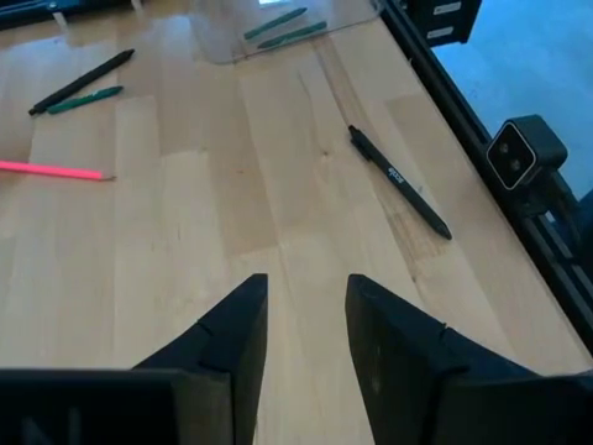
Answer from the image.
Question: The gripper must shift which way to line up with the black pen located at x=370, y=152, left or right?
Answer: From what I can see, right.

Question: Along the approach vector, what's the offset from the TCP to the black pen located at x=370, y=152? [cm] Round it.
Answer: 28 cm or so.

